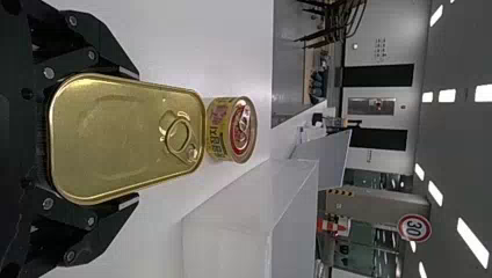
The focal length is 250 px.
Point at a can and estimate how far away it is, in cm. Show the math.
Location: (231, 111)
Opposite edges: (232, 97), (232, 160)
Size in the image = 160 − 97 = 63 px
Real size ≈ 6.7 cm
Depth = focal length × real size ÷ size in the image = 250 × 6.7 ÷ 63 = 26.6 cm
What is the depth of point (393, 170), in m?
9.33
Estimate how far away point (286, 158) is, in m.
1.00
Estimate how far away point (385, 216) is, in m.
7.28
